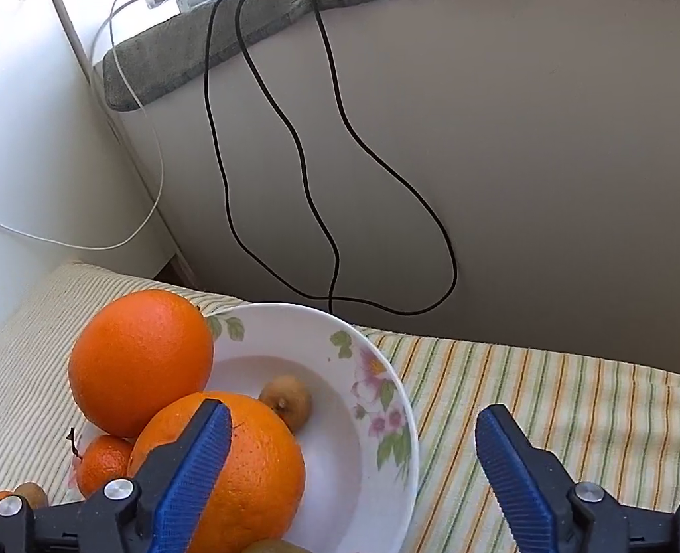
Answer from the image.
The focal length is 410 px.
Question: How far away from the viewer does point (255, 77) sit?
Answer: 292 millimeters

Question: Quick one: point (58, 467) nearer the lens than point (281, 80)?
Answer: Yes

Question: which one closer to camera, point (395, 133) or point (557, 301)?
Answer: Point (395, 133)

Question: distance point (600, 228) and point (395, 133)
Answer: 177 millimeters

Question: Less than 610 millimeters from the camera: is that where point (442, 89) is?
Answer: Yes

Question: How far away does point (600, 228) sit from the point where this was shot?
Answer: 271 millimeters

